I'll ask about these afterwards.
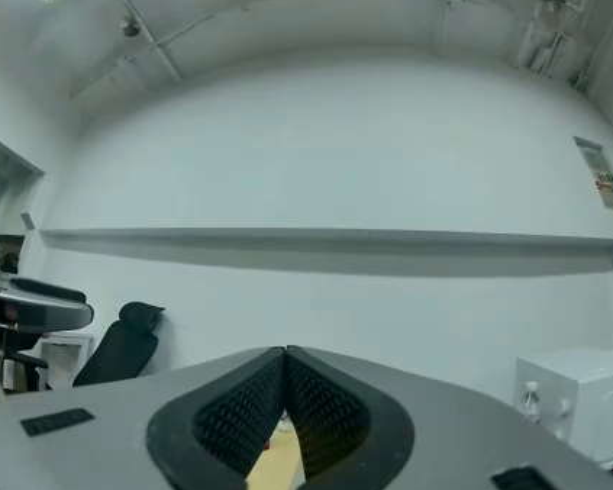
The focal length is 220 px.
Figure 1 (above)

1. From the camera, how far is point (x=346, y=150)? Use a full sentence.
Point (x=346, y=150) appears at a camera distance of 1046 mm.
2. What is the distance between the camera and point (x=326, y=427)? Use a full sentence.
The camera depth at point (x=326, y=427) is 76 mm.
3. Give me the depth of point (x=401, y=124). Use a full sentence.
In this image, the depth of point (x=401, y=124) is roughly 1063 mm.
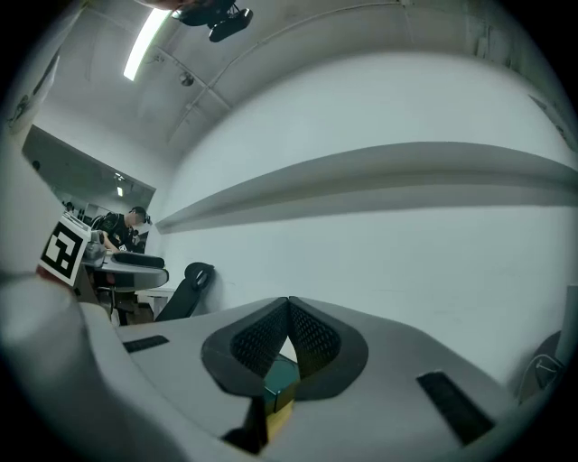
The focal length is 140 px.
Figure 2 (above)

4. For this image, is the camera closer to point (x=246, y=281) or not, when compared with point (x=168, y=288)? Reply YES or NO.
YES.
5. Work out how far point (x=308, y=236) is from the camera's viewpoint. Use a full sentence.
From where the picture was taken, point (x=308, y=236) is about 567 mm away.
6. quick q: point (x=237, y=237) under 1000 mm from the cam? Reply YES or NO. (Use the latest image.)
YES.
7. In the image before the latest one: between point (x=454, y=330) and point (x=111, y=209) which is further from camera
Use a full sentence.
Looking at point (x=454, y=330) and point (x=111, y=209), the one further back is point (x=111, y=209).
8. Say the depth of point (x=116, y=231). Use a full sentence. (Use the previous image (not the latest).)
From the look of it, point (x=116, y=231) is 1151 mm from the camera.
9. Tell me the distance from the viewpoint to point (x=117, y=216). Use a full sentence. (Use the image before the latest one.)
The range from the camera to point (x=117, y=216) is 1142 mm.
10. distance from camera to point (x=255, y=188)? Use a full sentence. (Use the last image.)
Point (x=255, y=188) lies at roughly 685 mm from the camera.
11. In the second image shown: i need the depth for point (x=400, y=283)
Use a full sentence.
From where the picture was taken, point (x=400, y=283) is about 351 mm away.
